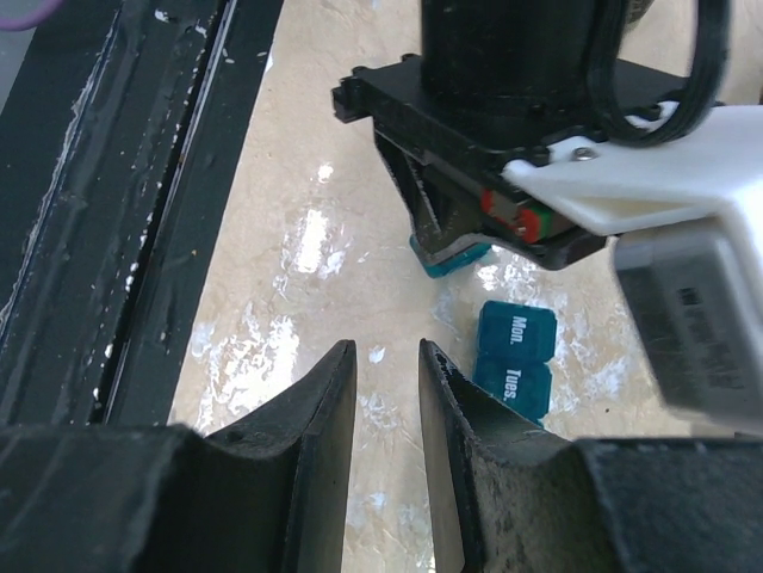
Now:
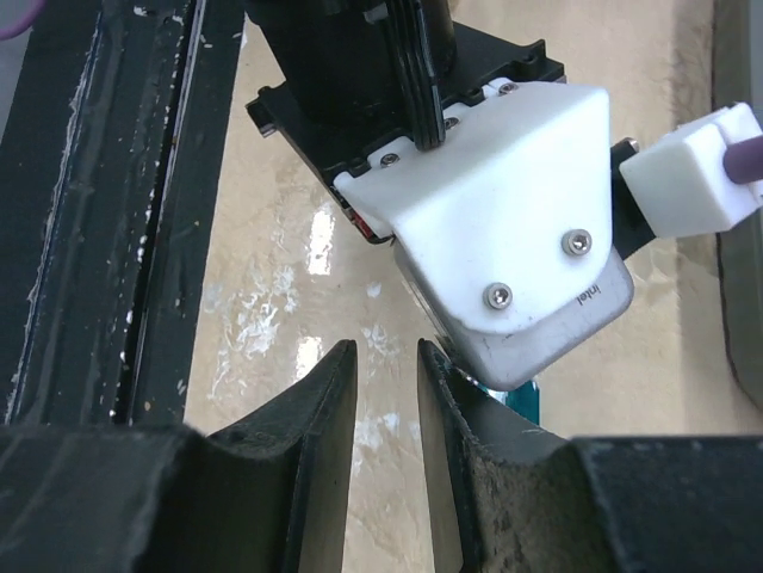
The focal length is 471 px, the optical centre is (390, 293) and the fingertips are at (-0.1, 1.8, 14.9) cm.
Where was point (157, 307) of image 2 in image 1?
[141, 338]
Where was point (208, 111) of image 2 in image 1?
[221, 132]
